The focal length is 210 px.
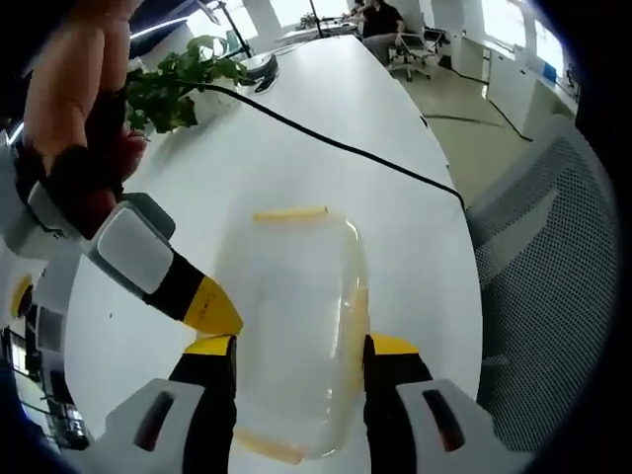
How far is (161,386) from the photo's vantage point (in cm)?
4.4

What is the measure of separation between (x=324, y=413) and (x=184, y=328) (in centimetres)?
19.9

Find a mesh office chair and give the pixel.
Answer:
(543, 276)

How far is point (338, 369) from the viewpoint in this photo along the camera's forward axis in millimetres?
163

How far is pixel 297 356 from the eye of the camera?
177mm

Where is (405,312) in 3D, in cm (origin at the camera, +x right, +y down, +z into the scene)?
(8.9, 6.8, 17.1)

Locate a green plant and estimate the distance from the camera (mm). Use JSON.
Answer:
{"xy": [174, 84], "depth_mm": 339}

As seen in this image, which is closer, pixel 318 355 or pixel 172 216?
pixel 318 355

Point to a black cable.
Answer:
[341, 146]

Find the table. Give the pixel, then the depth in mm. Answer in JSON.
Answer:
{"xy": [325, 110], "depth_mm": 364}

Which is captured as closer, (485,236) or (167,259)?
(167,259)

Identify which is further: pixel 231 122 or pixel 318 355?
pixel 231 122

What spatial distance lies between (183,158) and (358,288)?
1.714ft

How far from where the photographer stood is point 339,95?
38.7cm

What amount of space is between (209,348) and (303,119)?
401 millimetres

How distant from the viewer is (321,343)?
17.9 cm

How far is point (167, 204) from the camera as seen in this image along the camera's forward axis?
1.192 feet

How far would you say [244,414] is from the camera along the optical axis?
0.509ft

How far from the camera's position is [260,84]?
551 millimetres

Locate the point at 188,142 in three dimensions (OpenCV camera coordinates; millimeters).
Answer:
(-356, -283, 493)

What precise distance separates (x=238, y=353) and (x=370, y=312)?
14.4cm

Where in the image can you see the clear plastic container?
[296,315]
